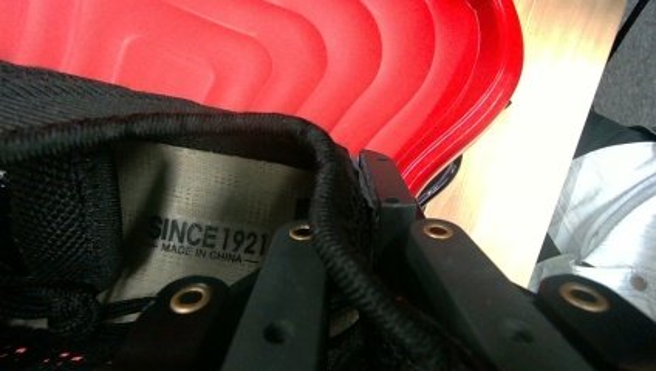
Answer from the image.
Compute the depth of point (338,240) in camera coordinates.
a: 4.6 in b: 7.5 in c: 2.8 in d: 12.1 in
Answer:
c
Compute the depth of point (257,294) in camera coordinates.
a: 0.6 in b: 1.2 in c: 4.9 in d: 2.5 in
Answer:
d
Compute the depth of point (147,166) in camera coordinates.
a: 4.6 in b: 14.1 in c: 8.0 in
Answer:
a
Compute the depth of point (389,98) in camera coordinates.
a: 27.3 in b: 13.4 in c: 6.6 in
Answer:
c
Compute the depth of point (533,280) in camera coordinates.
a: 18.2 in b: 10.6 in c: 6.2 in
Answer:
a
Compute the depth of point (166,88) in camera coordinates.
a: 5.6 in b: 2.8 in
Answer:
a
